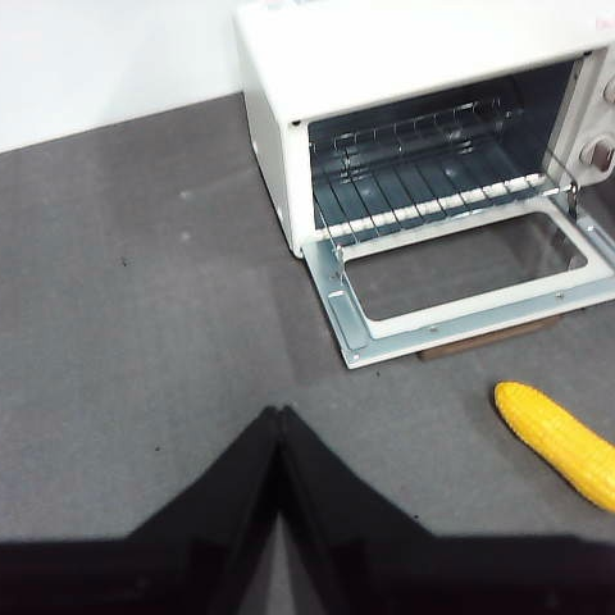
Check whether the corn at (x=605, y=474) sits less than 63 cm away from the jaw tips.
yep
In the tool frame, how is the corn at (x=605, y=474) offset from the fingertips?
right 24.5 cm, down 19.9 cm, forward 26.2 cm
